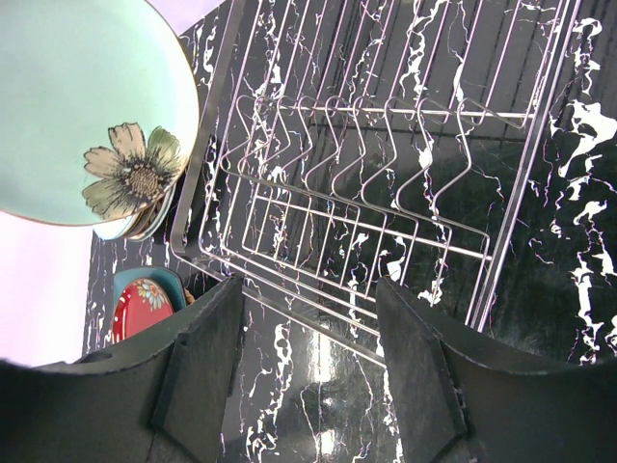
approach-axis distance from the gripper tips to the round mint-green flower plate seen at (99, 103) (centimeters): 21
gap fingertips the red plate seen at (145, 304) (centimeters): 45
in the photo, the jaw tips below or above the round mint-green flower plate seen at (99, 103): below
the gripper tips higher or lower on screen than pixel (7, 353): higher
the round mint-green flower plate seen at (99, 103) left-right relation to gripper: left
